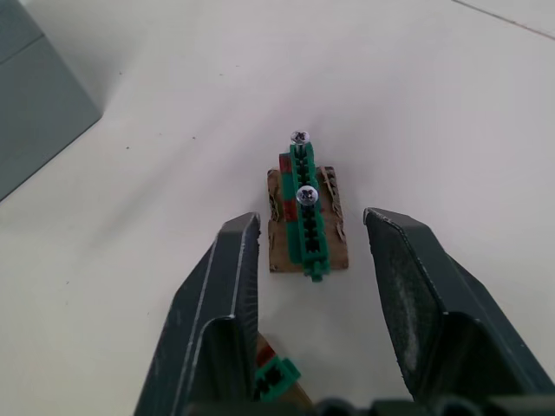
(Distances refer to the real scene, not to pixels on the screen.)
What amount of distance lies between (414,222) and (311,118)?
2.84 inches

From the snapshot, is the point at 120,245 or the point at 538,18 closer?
the point at 120,245

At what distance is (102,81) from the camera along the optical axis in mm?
153

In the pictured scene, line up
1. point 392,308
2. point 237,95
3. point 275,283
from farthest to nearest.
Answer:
point 237,95, point 275,283, point 392,308

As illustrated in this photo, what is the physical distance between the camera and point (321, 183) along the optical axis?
0.376ft

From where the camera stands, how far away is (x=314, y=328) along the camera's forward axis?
10.1cm

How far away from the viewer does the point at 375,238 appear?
0.096 meters

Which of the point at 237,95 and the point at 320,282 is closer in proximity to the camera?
the point at 320,282

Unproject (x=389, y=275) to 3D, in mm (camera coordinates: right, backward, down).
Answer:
(26, -82, 17)

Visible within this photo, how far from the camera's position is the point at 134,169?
0.431 ft

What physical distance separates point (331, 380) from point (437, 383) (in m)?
0.035

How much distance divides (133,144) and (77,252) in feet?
0.153

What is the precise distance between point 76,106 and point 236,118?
0.202ft

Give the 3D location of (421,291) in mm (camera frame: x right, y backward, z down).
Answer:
(27, -64, 17)

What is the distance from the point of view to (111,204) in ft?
0.410

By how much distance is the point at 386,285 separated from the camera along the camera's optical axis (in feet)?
0.281

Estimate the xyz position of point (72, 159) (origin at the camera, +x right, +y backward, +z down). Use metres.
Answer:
(-0.082, -0.136, -0.017)

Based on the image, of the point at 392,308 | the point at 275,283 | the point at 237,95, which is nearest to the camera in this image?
the point at 392,308

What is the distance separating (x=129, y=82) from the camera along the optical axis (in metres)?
0.152

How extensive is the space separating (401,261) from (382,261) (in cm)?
1.6

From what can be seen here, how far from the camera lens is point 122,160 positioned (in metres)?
0.134
